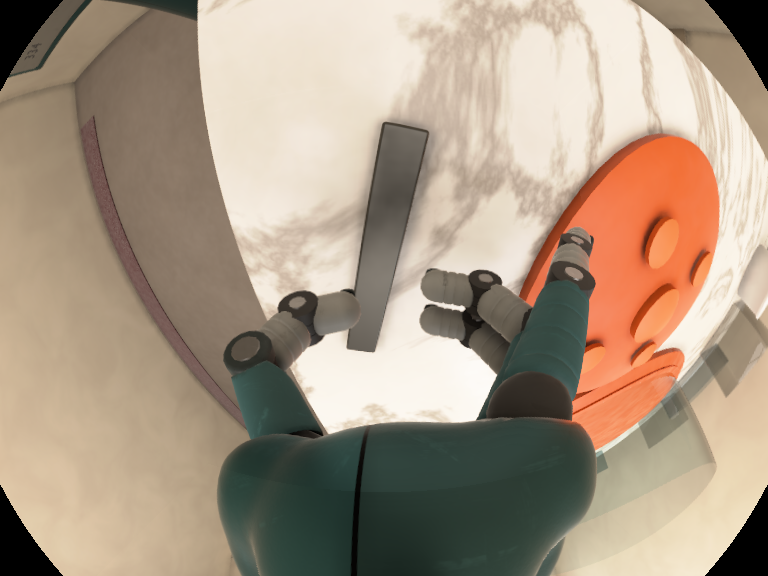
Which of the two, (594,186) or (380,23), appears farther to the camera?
(594,186)

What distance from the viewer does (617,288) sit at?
160mm

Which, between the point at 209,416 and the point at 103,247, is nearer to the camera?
the point at 103,247

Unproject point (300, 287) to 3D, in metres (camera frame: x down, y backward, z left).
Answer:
(0.000, -0.192, 0.064)

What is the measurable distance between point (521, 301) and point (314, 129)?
13.8 cm

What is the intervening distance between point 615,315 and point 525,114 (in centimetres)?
20.0

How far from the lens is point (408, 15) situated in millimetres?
83

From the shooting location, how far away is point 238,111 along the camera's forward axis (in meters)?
0.113

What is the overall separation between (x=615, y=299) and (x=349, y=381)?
27.9 centimetres

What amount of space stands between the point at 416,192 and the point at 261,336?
11.6 cm

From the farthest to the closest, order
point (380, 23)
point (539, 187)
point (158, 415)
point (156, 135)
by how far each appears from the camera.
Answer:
point (158, 415) → point (156, 135) → point (539, 187) → point (380, 23)

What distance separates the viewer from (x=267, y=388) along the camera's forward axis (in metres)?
0.079

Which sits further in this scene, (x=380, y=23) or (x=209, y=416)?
(x=209, y=416)

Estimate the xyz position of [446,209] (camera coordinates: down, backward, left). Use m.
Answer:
(-0.049, -0.155, -0.039)

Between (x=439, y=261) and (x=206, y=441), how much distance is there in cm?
250.8

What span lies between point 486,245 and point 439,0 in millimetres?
163

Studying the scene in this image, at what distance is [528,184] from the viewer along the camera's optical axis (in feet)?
0.464

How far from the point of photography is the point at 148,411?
3.552ft

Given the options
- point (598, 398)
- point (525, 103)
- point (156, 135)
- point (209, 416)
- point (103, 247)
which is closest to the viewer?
point (525, 103)

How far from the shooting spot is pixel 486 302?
0.339ft

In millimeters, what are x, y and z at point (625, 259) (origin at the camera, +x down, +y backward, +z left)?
(-23, -144, -194)

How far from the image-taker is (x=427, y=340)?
22.6 cm

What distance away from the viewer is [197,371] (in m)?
1.593
